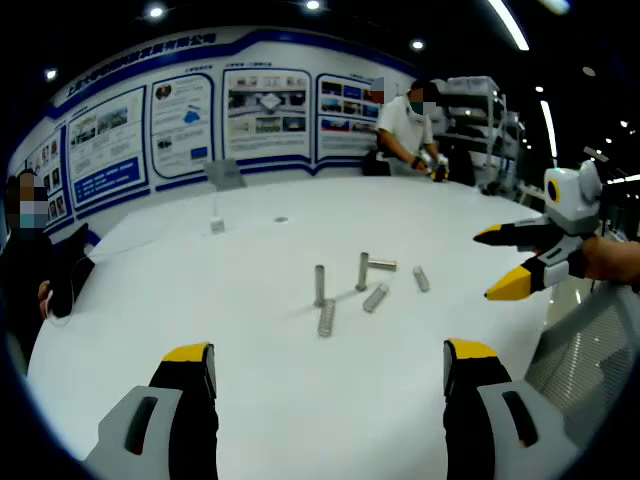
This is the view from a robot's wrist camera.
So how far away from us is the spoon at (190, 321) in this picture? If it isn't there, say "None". None
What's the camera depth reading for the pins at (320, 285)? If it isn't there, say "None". It's about 256 millimeters away.
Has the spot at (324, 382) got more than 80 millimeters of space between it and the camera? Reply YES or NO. YES.
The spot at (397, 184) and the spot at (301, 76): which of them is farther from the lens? I'd go with the spot at (301, 76).
